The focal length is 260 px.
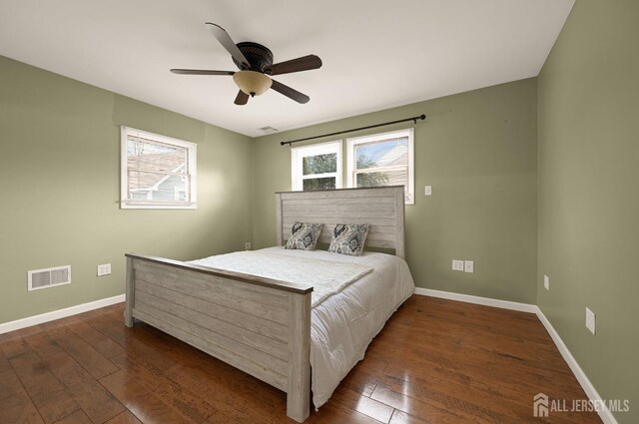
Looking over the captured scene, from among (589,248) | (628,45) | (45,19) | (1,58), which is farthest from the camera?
(1,58)

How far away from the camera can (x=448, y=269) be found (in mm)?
3080

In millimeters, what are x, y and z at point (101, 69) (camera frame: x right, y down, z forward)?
(-2121, -1388, 2482)

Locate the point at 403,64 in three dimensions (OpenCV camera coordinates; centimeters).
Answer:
(80, -141, 243)

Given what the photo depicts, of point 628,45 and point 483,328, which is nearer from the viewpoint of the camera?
point 628,45

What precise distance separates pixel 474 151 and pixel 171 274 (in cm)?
332

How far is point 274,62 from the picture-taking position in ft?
7.74

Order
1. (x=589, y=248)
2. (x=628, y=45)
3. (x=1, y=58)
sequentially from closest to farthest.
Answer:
(x=628, y=45) → (x=589, y=248) → (x=1, y=58)

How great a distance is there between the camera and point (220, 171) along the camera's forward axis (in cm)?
419

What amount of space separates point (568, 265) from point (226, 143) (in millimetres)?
4440

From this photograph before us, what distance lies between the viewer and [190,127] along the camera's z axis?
12.3ft

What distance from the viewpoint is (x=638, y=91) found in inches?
43.2

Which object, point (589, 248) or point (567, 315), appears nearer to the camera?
point (589, 248)

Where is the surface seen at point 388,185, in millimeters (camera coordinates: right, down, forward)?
(953, -370, 3506)

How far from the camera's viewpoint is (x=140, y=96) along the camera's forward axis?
308 cm

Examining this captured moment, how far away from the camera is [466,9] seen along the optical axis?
5.78ft

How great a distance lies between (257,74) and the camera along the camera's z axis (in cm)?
199

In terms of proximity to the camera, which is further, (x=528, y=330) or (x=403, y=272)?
(x=403, y=272)

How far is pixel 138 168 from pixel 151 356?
2319mm

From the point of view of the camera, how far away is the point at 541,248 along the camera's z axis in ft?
8.26

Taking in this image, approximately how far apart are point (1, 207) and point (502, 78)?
497 cm

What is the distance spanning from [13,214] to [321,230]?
317cm

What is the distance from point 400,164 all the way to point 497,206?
1.21m
